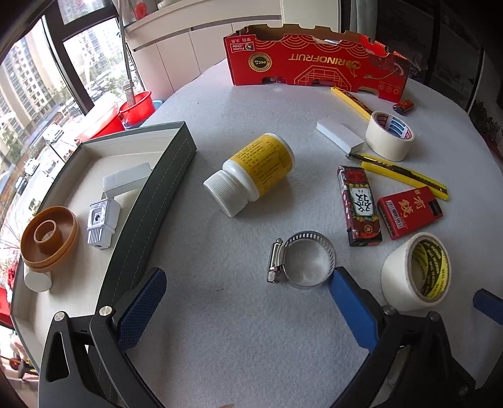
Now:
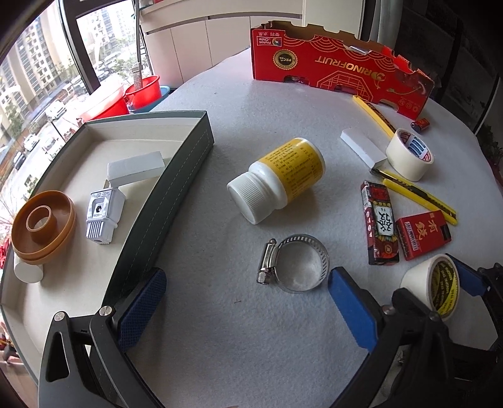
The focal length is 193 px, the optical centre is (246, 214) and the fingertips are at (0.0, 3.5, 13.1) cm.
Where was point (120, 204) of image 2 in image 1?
[116, 212]
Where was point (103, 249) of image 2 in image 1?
[104, 254]
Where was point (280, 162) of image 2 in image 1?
[247, 157]
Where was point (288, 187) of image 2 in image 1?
[256, 179]
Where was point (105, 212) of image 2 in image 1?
[102, 219]
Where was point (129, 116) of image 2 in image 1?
[121, 133]
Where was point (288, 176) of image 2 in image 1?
[255, 169]
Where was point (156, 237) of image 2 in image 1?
[146, 238]
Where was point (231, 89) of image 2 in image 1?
[213, 97]
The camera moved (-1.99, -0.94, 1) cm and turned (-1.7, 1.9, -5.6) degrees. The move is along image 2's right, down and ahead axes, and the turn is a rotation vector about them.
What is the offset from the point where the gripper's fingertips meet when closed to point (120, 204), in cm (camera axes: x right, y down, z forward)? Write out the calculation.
Same point in image 1: (116, 212)
Lens distortion: too large to triangulate
Depth ≈ 12.7 cm
Right of the camera ≈ -9.8 cm
Down from the camera ≈ -0.7 cm
Offset = (right, down, depth) - fingertips = (-9.8, -0.7, 12.7) - (0.0, 3.5, 13.1) = (-9.8, -4.2, -0.4) cm
Between the fingers? no
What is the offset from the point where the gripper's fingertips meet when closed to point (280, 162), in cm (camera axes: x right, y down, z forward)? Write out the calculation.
Same point in image 1: (247, 157)
Lens distortion: small
Without the rotation = (247, 157) rotated by (1.7, -1.9, 5.6) degrees = (246, 151)
Disparity in x = 246 - 280 = -34 px
Pixels from centre = 246 - 246 = 0 px
Depth = (focal length × move right - pixels from centre × move ahead) / disparity = (193 × (-1.99) - 0 × 1) / (-34) = (-384.07 - 0) / (-34) = -384.07 / (-34) = 11.3 cm
Right of the camera ≈ 2.0 cm
Down from the camera ≈ -3.2 cm
Offset = (right, down, depth) - fingertips = (2.0, -3.2, 11.3) - (0.0, 3.5, 13.1) = (2.0, -6.7, -1.8) cm
Between the fingers? no
